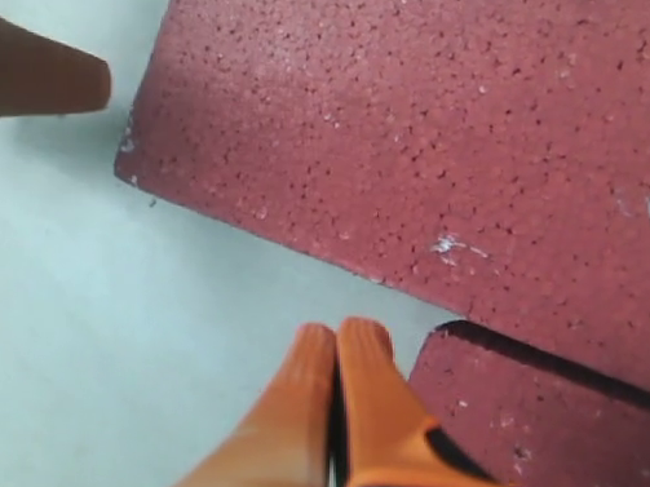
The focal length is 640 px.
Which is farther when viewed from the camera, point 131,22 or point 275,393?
point 131,22

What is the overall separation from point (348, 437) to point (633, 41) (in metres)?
0.129

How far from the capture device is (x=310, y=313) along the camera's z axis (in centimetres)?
24.6

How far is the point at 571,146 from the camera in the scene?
0.535ft

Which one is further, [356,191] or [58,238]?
[58,238]

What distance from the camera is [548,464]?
0.541 feet

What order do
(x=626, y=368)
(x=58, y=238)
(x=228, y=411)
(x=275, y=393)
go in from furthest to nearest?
1. (x=58, y=238)
2. (x=228, y=411)
3. (x=626, y=368)
4. (x=275, y=393)

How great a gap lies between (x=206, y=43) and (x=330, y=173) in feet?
0.215

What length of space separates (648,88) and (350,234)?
8.8 centimetres

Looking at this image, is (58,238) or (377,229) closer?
(377,229)

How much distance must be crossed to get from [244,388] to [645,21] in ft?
0.613

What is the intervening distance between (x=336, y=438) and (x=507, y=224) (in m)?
0.091

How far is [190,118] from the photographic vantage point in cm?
21.4

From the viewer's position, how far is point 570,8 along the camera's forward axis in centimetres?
16.4

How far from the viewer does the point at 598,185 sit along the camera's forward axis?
0.526 ft

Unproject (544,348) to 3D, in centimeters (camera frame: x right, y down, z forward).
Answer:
(5.6, 2.7, 16.5)

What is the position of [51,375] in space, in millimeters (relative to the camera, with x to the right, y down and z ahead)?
(-122, 58, 294)

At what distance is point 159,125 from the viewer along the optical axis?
22.0 centimetres

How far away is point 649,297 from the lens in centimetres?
15.6

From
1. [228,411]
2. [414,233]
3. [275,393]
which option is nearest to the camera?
[275,393]

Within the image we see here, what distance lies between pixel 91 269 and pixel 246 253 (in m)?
0.078

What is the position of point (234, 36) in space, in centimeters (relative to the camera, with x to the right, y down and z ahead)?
(-3.0, -6.8, 20.8)

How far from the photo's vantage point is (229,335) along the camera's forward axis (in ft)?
0.851
